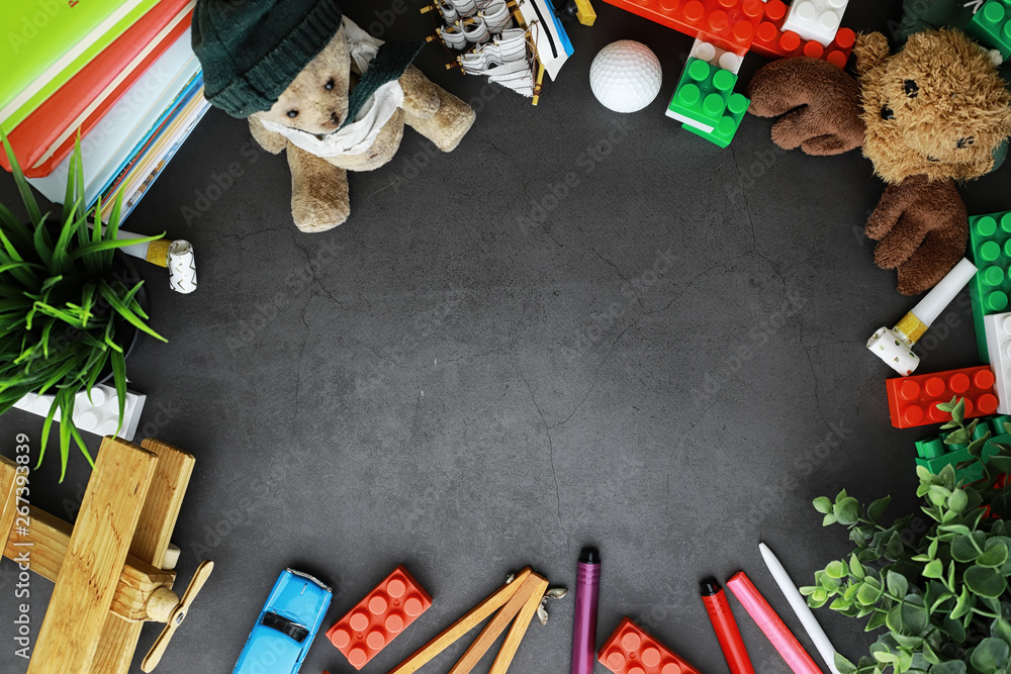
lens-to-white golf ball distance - 43 cm
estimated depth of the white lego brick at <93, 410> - 44 cm
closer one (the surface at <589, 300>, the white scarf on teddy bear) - the white scarf on teddy bear
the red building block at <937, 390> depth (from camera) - 45 cm
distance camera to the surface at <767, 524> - 47 cm
